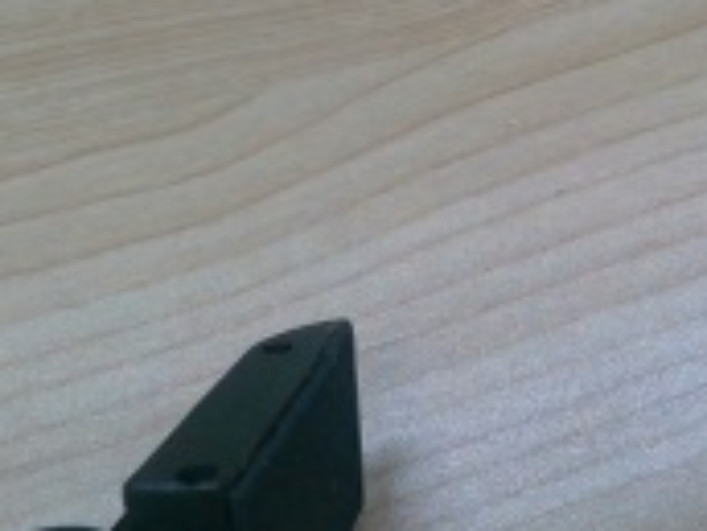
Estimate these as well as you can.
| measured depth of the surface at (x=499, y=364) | 117 mm. |
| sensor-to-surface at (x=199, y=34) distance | 160 mm. |
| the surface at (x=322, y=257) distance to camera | 131 mm. |
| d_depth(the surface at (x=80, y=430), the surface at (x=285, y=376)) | 39 mm. |
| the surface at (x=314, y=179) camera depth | 139 mm. |
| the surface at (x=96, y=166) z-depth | 148 mm. |
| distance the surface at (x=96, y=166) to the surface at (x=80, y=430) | 44 mm. |
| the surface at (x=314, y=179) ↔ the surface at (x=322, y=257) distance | 14 mm. |
